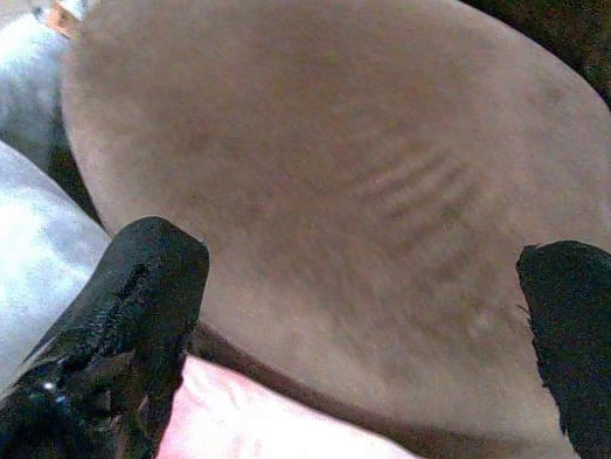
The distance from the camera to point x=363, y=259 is 12.3 inches.
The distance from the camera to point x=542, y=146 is 15.5 inches.
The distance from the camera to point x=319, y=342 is 11.6 inches.
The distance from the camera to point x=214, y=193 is 13.6 inches.
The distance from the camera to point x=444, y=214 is 13.0 inches.
